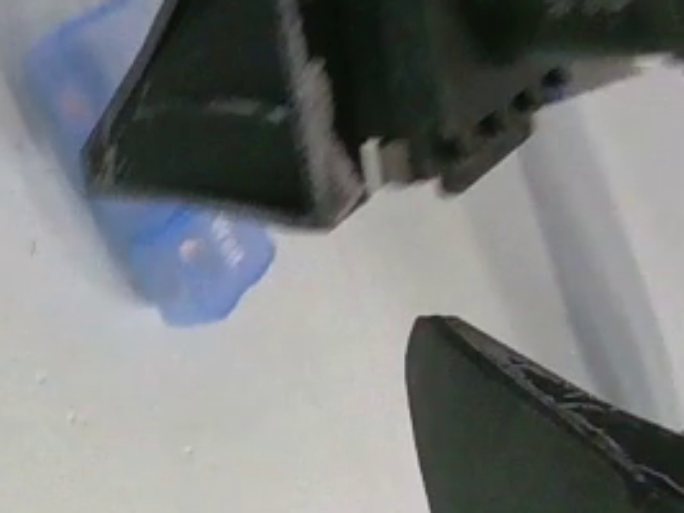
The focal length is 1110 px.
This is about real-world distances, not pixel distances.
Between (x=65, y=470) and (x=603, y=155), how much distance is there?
0.399 meters

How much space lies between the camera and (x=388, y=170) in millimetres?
223

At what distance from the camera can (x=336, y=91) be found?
0.216 metres

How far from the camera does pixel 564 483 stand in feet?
0.341

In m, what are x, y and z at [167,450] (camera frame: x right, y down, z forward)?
(-0.047, 0.051, 0.292)

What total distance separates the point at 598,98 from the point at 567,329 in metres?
0.156

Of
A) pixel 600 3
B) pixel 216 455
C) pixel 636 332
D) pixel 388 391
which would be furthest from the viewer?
pixel 636 332

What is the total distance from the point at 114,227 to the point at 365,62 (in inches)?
4.10

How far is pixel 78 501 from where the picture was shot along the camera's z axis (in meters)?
0.263

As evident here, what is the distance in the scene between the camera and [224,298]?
305 mm

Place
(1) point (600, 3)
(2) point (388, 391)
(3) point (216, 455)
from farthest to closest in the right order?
(2) point (388, 391) > (3) point (216, 455) > (1) point (600, 3)

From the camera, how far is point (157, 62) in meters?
0.243

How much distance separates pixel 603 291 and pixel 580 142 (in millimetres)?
76

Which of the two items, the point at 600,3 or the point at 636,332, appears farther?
the point at 636,332

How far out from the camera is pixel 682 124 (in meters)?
0.712

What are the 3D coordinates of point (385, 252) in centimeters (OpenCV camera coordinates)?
(1.4, -0.2, 40.6)

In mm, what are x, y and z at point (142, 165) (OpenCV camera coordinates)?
(-47, -21, 256)

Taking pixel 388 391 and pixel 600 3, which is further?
pixel 388 391

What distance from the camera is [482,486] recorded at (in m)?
0.121

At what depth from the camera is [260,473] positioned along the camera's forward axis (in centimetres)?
32.2

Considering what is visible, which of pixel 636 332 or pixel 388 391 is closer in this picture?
pixel 388 391

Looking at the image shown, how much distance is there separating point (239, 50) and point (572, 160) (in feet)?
1.163

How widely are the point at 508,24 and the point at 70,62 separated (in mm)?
126
